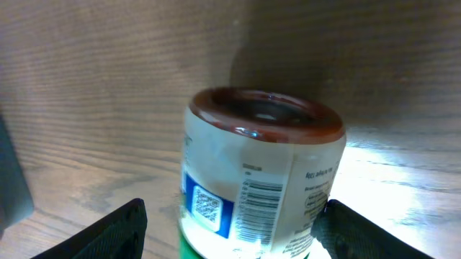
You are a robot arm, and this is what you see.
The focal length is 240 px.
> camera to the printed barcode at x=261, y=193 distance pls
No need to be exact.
0.07 m.
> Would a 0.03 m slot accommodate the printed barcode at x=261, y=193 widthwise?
Yes.
